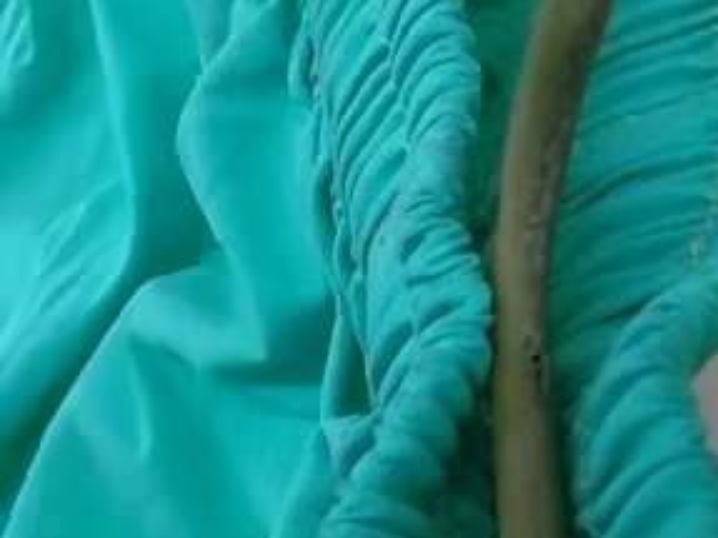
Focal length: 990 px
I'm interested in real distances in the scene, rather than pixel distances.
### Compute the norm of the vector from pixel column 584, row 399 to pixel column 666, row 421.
approximately 0.6 centimetres

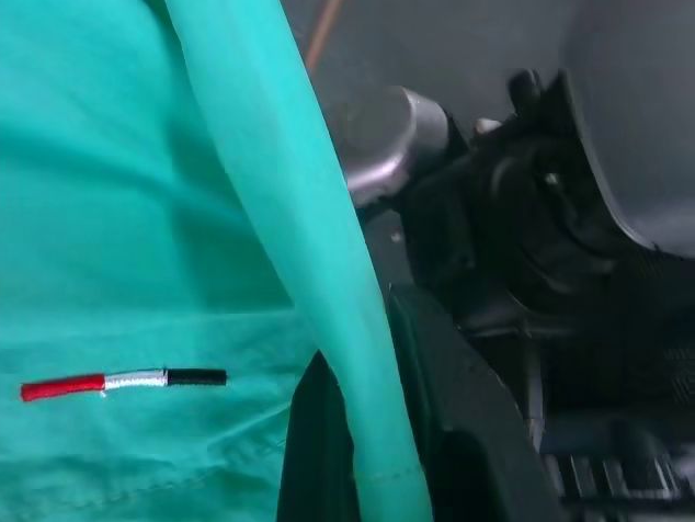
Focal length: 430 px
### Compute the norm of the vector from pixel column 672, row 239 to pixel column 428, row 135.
approximately 18.5 centimetres

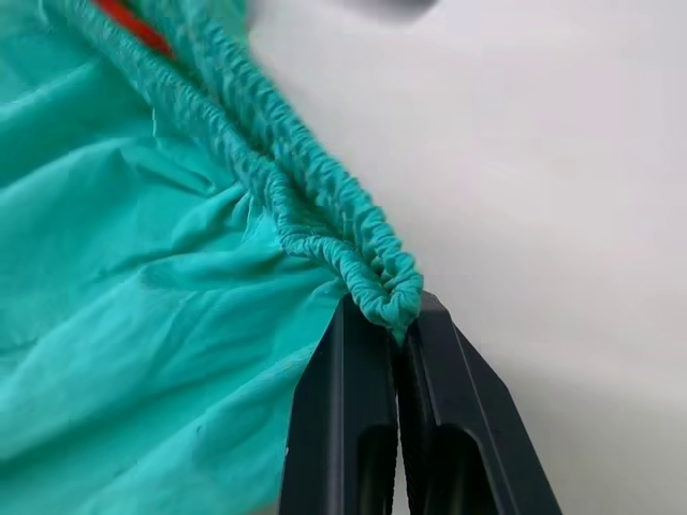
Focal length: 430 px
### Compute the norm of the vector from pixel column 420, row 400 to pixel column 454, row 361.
approximately 0.9 centimetres

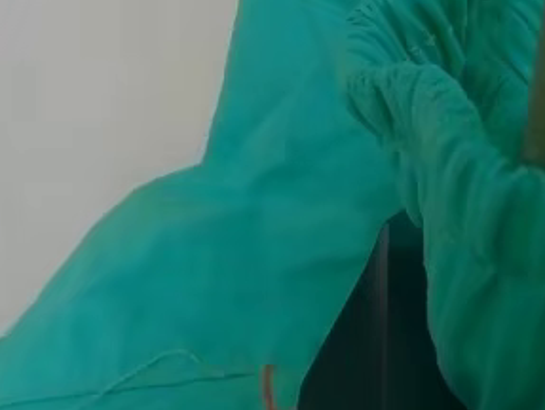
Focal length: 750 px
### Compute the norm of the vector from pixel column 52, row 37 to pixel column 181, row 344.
approximately 15.6 centimetres

